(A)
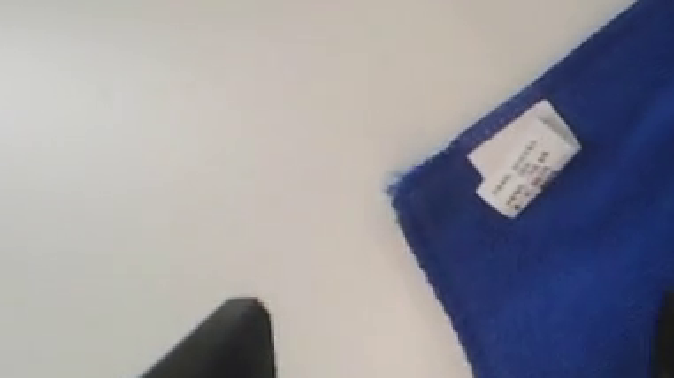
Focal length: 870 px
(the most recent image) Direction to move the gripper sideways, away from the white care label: left.
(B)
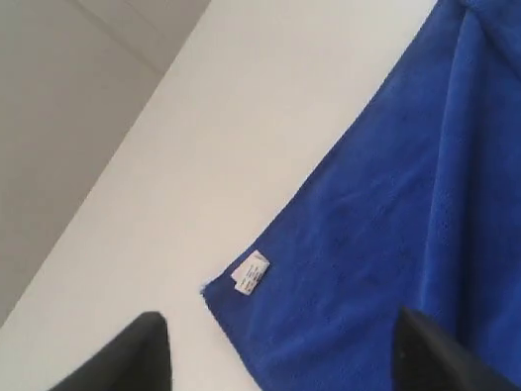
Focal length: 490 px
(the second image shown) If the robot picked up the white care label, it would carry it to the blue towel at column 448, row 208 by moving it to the right in the frame.
